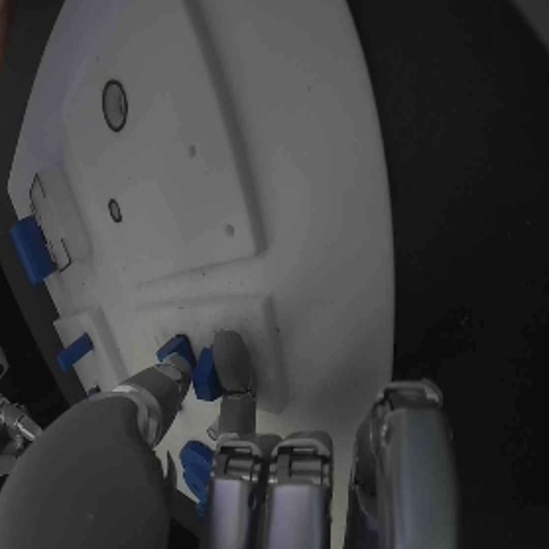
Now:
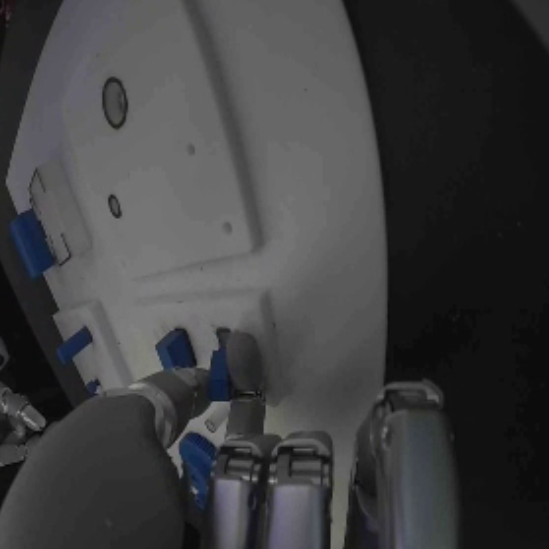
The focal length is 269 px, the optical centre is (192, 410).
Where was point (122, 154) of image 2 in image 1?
[123, 158]
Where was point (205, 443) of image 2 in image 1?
[207, 451]
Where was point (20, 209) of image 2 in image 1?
[21, 215]
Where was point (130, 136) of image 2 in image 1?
[131, 139]
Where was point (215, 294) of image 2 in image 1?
[217, 298]
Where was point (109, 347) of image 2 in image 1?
[109, 353]
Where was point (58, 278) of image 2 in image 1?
[58, 284]
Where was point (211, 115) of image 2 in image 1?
[213, 116]
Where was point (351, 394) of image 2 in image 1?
[356, 399]
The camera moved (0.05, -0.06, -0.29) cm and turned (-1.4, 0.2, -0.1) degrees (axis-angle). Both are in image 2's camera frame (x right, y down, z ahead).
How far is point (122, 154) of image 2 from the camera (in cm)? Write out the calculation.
Same point in image 1: (123, 158)
Lens distortion: too large to triangulate
Depth by eye ~ 11.8 cm
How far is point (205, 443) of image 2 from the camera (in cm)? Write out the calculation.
Same point in image 1: (207, 451)
Lens distortion: too large to triangulate
Depth by eye ~ 23.3 cm
